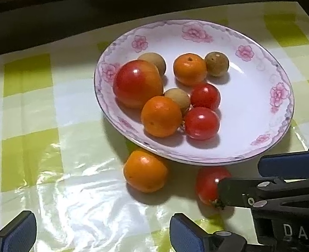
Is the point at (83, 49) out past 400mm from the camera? no
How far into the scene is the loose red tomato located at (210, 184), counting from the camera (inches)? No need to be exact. 8
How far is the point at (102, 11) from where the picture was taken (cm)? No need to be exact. 33
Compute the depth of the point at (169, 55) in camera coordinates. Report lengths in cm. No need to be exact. 32
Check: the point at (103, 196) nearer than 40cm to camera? yes
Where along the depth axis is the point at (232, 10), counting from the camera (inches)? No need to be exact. 14
